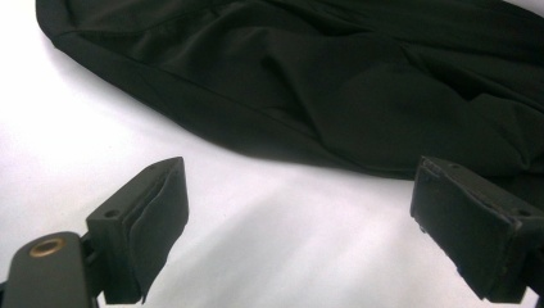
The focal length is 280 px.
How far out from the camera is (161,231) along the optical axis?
0.08 m

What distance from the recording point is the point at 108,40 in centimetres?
18.5

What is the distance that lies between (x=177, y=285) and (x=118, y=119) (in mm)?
102

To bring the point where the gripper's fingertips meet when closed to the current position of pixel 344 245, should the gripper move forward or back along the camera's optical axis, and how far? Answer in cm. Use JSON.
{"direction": "forward", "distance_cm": 2.5}

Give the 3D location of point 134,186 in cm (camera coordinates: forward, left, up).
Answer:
(7.4, 3.7, -0.9)

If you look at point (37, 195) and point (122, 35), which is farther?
point (122, 35)

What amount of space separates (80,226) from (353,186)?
139 millimetres

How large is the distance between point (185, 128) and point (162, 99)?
2.4 centimetres

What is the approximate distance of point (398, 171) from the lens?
160 mm

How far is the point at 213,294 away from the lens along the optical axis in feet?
0.39

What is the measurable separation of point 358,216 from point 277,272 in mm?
52

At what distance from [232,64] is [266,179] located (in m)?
0.09

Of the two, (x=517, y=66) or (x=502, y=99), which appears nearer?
(x=502, y=99)

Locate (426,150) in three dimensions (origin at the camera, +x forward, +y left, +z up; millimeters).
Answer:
(169, -95, 2)

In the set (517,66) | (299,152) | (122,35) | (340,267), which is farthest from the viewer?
(517,66)

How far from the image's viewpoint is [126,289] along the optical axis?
6.5cm

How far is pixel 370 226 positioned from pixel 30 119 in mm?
198

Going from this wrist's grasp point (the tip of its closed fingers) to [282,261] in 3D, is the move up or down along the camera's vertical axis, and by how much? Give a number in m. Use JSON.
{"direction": "down", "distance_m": 0.044}

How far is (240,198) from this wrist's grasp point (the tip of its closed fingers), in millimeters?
45

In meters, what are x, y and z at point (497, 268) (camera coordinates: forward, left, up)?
(0.066, -0.054, -0.027)

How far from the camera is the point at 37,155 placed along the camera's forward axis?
5.72 inches

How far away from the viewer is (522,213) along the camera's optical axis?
0.211ft

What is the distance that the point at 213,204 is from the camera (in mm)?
141

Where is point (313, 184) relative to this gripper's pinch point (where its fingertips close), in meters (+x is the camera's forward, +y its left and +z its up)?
(0.042, -0.013, -0.010)

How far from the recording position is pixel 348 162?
6.29 inches

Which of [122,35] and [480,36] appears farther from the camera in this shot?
[480,36]

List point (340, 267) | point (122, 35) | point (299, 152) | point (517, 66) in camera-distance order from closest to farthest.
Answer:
point (340, 267)
point (299, 152)
point (122, 35)
point (517, 66)
